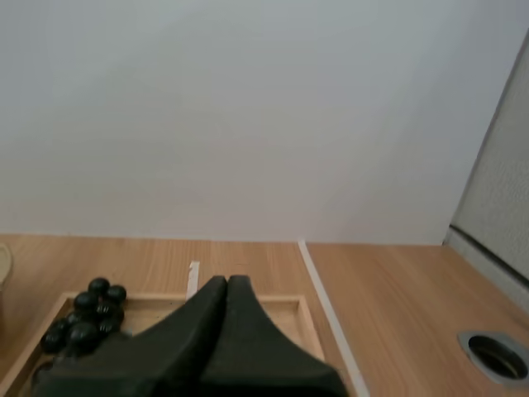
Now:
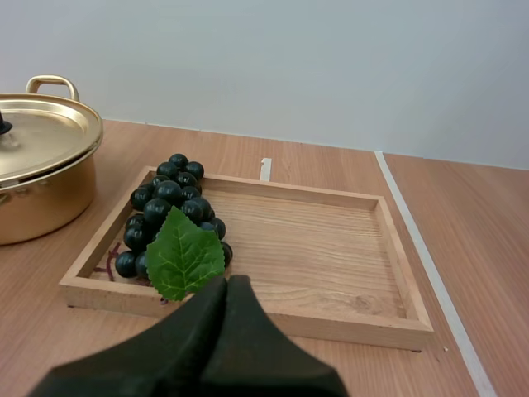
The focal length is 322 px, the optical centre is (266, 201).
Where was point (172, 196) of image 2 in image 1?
[86, 339]
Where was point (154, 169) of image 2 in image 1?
[72, 295]
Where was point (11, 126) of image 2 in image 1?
out of view
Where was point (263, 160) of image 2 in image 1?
[191, 265]
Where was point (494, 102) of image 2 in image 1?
[390, 193]
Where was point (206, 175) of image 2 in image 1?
[129, 296]
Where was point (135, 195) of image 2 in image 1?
[46, 338]
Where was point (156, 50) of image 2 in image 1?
[78, 167]
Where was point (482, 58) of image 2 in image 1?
[372, 160]
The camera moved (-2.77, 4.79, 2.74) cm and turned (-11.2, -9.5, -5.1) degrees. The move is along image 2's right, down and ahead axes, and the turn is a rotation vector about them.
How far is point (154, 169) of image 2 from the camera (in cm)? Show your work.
Same point in image 1: (72, 295)
Lens distortion: small
Without the rotation = (72, 295) rotated by (11.2, 9.5, 5.1) degrees = (139, 212)
Parallax in y = 212 - 169 = 43 px
Pixels from centre = 212 - 201 = 11 px
Depth = (focal length · move down - pixels from centre · move ahead) / parallax = (322 · 4.79 - 11 · 2.74) / 43 = (1542.38 - 30.14) / 43 = 1512.24 / 43 = 35.2 cm
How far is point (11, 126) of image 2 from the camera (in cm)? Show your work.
Same point in image 1: out of view, so can't triangulate
Depth by eye ≈ 27.3 cm
